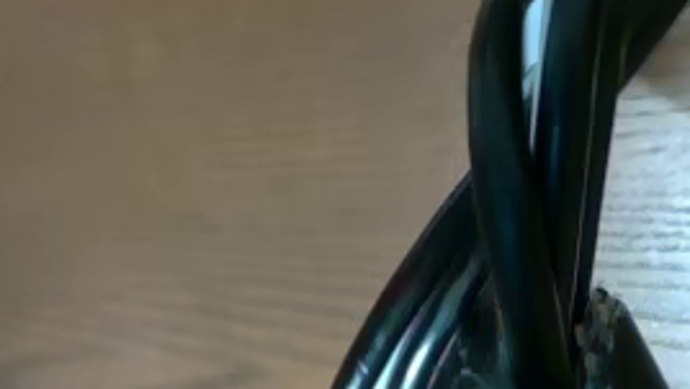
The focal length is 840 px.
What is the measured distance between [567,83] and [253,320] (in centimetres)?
25.3

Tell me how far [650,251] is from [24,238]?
28.5cm

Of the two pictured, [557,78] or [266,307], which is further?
[266,307]

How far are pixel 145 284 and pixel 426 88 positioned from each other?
17.2cm

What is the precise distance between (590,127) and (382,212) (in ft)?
0.579

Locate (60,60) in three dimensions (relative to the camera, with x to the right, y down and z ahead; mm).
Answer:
(-101, -50, 329)

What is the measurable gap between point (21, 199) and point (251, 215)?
0.133 metres

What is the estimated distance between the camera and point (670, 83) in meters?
0.187

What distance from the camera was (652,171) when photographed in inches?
7.86

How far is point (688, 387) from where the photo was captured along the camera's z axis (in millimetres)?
221

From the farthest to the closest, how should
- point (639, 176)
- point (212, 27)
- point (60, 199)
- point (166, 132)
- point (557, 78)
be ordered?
point (60, 199), point (166, 132), point (212, 27), point (639, 176), point (557, 78)

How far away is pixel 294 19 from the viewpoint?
0.251 meters

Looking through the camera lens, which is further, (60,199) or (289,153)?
(60,199)

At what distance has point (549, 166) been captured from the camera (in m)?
0.087

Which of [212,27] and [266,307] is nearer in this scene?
[212,27]

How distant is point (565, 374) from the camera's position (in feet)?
0.261

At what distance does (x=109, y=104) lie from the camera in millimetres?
323

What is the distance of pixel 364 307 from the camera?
0.940 ft

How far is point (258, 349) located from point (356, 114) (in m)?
0.118

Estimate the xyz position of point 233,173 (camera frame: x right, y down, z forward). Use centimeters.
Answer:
(-3.6, -0.8, 29.8)

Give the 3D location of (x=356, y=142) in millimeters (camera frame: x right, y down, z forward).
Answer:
(4, -16, 257)

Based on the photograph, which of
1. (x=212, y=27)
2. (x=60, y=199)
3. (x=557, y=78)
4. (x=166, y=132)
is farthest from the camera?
(x=60, y=199)

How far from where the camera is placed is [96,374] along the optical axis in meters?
0.415
